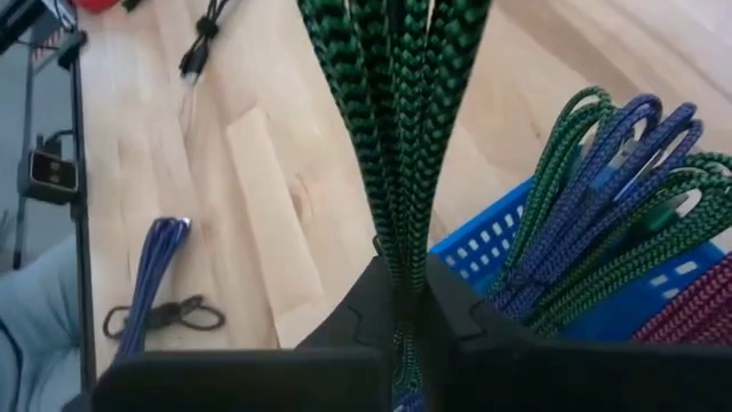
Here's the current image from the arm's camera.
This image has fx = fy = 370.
How far does the camera sit from the surface at (281, 112)?
0.326 m
What distance is the surface at (499, 220) from the camera at?
0.174 m
Is the surface at (356, 244) nearer to the point the photo was taken from than the surface at (145, 263)?
Yes
